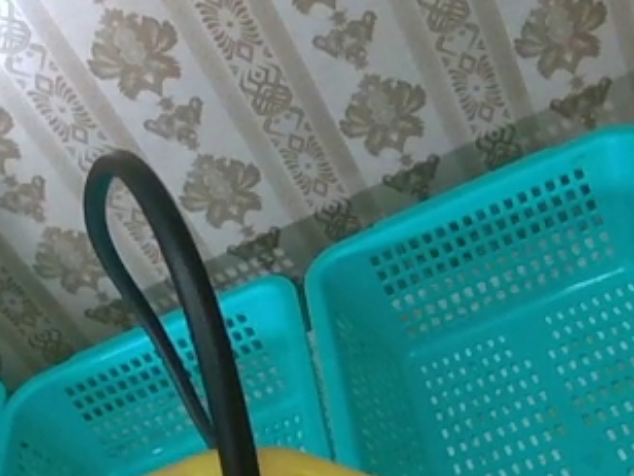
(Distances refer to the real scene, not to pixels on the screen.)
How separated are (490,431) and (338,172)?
0.223 meters

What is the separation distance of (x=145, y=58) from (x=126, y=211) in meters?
0.134

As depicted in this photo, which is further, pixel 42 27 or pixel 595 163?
pixel 595 163

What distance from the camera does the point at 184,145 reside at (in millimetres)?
612

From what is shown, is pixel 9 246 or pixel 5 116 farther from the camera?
pixel 9 246

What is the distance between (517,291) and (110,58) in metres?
0.350

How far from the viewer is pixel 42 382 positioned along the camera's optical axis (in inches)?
25.38

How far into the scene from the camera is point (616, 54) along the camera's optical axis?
61.8 centimetres

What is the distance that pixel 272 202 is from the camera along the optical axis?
65.5cm

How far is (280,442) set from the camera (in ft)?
2.115

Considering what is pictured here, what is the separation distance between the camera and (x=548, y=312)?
24.47 inches

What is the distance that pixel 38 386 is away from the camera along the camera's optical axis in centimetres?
64.5

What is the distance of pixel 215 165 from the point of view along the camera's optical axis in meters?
0.626

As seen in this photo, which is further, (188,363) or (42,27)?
(188,363)

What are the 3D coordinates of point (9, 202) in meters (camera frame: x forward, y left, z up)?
(0.621, 0.245, 0.028)

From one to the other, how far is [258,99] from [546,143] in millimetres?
235

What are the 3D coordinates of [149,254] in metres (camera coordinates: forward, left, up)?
(0.668, 0.141, -0.014)
